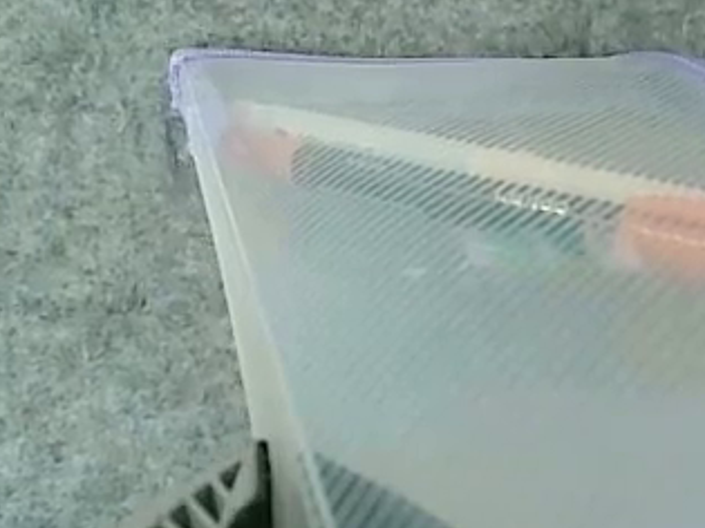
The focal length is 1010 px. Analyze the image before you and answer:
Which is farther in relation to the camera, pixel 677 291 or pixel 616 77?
pixel 616 77

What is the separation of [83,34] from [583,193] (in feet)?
0.417

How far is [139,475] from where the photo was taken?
24.8 cm

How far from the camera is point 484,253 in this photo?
20.9cm

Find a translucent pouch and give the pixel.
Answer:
(585, 379)

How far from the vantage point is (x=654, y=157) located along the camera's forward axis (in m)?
0.231

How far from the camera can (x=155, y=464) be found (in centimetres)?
24.9

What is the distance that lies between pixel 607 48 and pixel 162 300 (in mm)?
132

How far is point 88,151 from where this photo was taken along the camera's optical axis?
0.251m

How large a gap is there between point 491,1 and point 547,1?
1.5 centimetres

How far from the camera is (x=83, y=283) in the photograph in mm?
250

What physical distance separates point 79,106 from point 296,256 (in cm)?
8.1

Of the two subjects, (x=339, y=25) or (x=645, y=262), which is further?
(x=339, y=25)

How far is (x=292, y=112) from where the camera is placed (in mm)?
236

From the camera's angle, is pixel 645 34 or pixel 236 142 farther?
pixel 645 34

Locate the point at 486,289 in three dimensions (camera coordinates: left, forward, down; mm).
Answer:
(-27, 203, 5)

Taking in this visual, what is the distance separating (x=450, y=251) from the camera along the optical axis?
0.209 meters

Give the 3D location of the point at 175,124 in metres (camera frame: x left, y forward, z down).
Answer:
(0.044, 0.254, -0.035)
